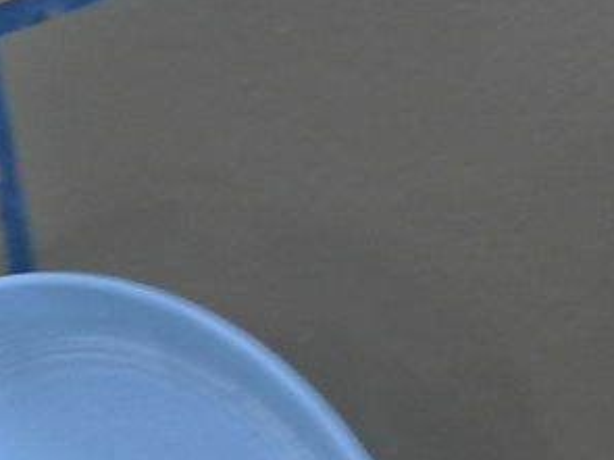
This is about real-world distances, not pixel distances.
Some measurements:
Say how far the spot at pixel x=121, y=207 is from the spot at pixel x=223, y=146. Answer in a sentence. That's roughly 35 mm.
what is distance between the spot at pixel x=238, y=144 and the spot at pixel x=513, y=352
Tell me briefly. approx 92 mm
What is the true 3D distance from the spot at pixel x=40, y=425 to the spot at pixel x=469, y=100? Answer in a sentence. I get 148 mm.
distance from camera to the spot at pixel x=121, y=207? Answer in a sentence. The depth is 273 mm.
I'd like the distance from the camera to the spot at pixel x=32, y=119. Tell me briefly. Estimated at 284 mm.
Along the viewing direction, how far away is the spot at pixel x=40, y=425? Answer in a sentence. The depth is 269 mm.
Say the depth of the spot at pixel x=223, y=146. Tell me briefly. Maybe 265 mm.
